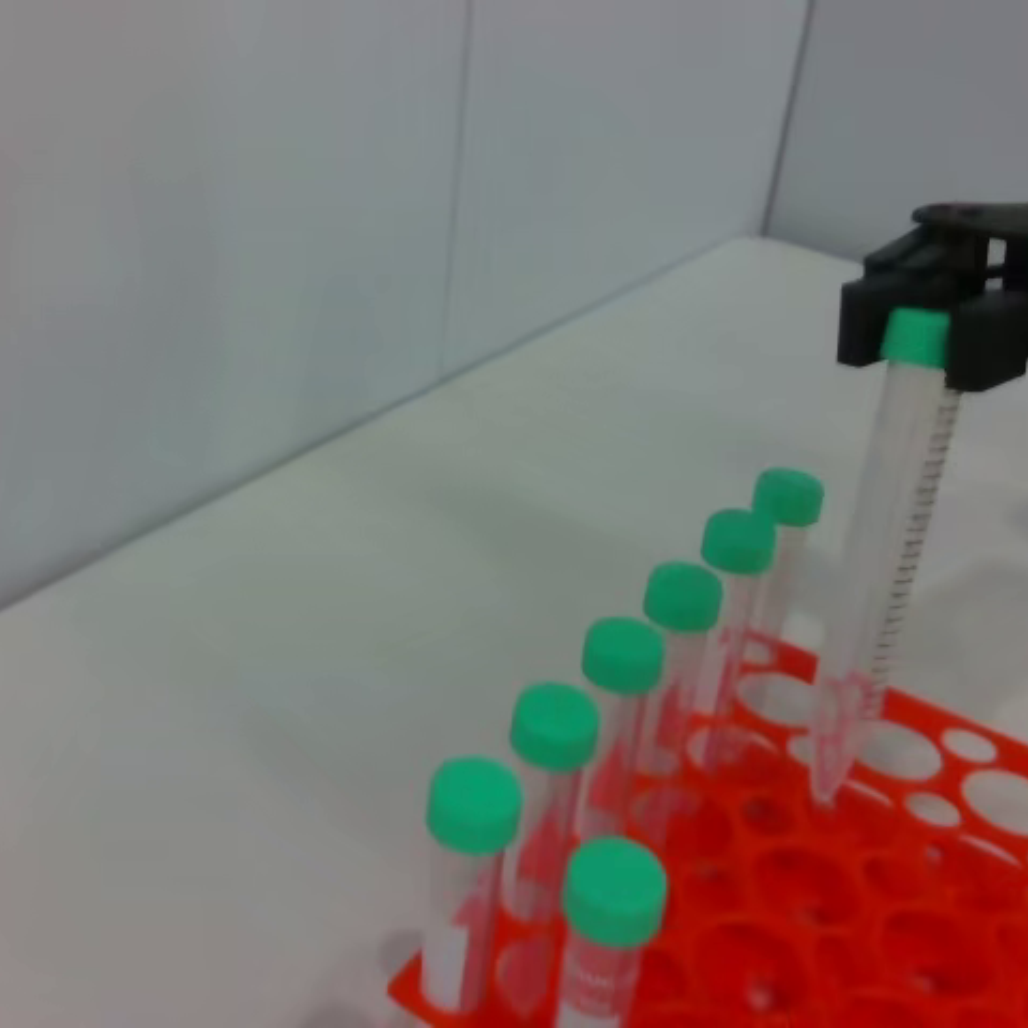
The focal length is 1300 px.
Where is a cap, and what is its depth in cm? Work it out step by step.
Position in the image: (615, 879)
Edges: (607, 946), (623, 838)
Span in pixels = sqrt((623 - 607)**2 + (946 - 838)**2) = 109 px
True span ~ 2.2 cm
Depth = focal length * true span / span in pixels = 1300 * 2.2 / 109 = 26.2 cm
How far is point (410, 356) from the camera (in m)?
0.696
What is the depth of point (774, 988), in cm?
33.6
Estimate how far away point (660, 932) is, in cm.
34.2
